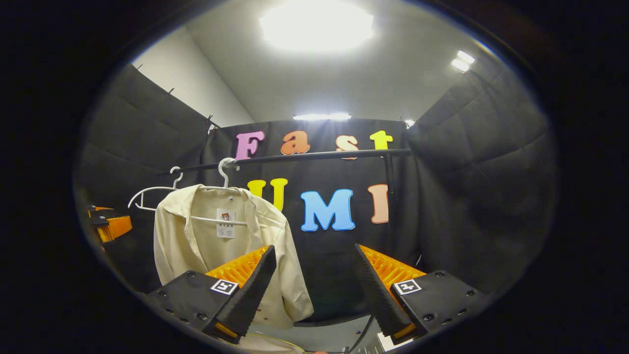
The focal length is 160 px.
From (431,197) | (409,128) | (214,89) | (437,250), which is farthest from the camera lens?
(214,89)

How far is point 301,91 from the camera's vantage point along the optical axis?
82.26 inches

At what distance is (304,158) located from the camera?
341 mm

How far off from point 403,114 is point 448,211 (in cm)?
250.6

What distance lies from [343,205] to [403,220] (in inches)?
16.65

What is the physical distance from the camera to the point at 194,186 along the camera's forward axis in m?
0.308

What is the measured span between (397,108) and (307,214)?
2600mm

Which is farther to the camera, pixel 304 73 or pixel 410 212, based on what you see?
pixel 304 73

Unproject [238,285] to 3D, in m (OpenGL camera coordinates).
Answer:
(-0.046, -0.072, -0.066)

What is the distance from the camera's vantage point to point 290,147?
1116mm

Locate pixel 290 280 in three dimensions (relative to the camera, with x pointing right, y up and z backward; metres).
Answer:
(-0.073, -0.327, -0.364)

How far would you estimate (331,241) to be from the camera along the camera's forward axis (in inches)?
34.90

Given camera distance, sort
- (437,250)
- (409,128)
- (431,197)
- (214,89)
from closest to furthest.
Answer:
(437,250), (431,197), (409,128), (214,89)

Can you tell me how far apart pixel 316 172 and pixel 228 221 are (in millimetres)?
740

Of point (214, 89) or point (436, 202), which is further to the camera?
point (214, 89)

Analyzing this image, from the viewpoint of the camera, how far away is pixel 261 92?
2.032 meters

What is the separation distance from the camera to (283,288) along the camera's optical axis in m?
0.349

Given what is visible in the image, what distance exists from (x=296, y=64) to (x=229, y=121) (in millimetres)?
1402

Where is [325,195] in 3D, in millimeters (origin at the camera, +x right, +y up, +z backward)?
(59, -104, -981)

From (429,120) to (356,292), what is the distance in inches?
54.30

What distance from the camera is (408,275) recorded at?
0.243 feet

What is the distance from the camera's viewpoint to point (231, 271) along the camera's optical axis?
8.4 cm

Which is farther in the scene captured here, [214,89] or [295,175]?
[214,89]
